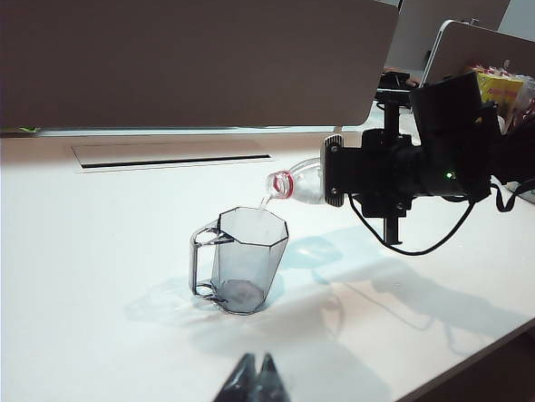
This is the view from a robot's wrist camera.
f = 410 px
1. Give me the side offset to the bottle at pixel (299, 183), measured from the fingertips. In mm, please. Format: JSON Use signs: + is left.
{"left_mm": -8}
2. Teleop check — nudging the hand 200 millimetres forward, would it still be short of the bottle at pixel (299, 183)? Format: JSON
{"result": true}
